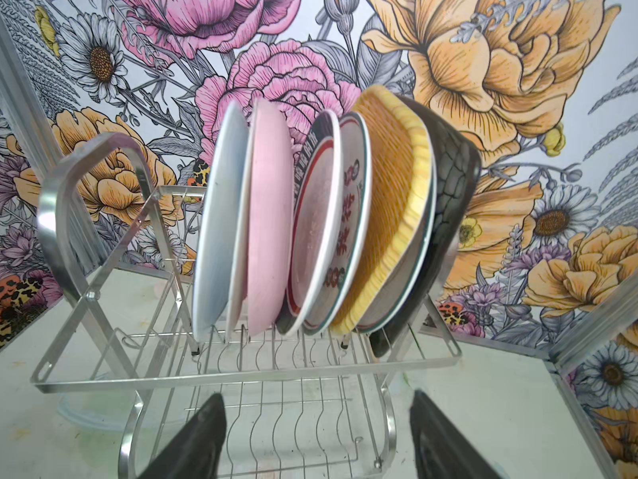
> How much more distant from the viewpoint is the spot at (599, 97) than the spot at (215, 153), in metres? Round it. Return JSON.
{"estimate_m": 0.22}
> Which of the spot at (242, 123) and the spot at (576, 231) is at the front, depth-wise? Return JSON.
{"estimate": "spot at (242, 123)"}
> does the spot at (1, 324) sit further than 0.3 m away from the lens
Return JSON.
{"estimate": true}
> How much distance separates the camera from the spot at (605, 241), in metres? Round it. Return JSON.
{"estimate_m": 0.49}
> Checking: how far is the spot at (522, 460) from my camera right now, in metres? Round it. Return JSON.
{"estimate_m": 0.46}
